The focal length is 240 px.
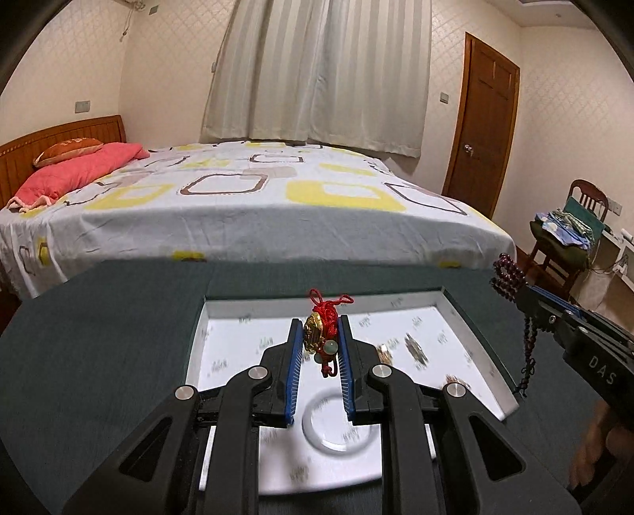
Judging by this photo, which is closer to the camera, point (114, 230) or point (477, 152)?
point (114, 230)

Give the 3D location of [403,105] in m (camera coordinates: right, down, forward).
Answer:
(0.639, -1.222, 1.484)

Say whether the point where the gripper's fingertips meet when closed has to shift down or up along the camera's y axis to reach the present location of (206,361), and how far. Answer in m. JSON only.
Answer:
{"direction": "down", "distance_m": 0.067}

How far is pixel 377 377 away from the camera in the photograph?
73 mm

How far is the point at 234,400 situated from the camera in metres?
0.061

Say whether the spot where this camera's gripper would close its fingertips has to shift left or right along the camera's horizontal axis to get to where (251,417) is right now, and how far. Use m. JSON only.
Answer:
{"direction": "left", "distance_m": 0.019}

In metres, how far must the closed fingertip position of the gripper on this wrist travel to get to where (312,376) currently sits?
0.126

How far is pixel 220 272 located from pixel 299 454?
317mm

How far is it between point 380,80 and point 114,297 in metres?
1.914

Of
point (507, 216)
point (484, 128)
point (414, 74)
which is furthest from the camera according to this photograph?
point (507, 216)

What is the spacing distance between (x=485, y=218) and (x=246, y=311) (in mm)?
711

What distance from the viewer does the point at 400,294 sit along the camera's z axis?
0.316m

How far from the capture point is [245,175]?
0.670m

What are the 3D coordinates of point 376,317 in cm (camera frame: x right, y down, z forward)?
(7.4, 6.9, 31.0)

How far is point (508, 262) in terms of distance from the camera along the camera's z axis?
0.470ft

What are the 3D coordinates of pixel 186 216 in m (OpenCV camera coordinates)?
(-0.261, -0.096, 0.416)

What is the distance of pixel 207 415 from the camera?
0.058 m

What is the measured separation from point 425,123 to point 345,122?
0.702m

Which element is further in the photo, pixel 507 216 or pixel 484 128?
pixel 507 216

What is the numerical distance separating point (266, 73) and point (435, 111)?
136.5cm

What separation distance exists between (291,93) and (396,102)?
0.786 meters

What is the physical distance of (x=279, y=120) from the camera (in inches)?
57.84

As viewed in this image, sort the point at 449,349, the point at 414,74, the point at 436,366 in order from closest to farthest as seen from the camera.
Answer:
the point at 436,366 < the point at 449,349 < the point at 414,74

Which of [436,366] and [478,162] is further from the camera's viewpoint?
[478,162]

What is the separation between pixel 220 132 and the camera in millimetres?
1454

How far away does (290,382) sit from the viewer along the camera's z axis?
75 mm

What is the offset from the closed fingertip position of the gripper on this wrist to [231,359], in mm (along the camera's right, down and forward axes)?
(-94, 65, 101)
